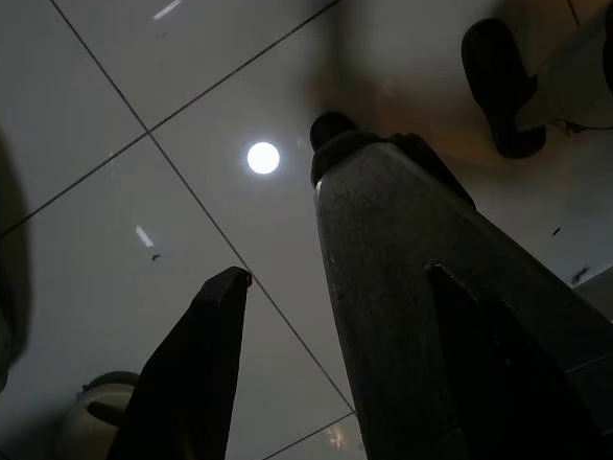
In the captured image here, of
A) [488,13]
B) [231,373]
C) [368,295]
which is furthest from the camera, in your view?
[488,13]

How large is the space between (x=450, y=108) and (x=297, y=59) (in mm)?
222

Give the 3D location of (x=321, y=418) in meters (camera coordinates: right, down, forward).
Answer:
(0.027, 0.342, 0.777)

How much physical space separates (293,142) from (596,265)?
19.91 inches

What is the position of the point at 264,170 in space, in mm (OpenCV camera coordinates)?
(-59, -85, 612)

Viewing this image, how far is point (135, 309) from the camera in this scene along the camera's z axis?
68.2 centimetres

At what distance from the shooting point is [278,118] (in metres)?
0.59

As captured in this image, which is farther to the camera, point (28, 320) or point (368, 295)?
point (28, 320)

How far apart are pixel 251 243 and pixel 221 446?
1.893 feet

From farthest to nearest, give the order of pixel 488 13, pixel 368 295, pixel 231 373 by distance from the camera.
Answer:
pixel 488 13, pixel 368 295, pixel 231 373

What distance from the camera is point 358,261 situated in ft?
0.52

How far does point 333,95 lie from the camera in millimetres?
584

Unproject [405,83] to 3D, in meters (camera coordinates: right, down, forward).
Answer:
(0.136, -0.201, 0.577)

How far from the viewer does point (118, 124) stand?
59.4cm

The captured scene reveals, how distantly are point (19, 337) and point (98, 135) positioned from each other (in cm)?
37.1

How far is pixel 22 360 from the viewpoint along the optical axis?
0.71 m

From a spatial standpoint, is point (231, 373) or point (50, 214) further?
point (50, 214)

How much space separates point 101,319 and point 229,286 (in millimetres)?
685

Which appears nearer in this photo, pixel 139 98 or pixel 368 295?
pixel 368 295

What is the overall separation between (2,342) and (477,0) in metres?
0.85

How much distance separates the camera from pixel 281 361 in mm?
728

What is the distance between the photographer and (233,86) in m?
0.58

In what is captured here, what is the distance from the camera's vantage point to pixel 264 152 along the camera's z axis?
1.978 ft
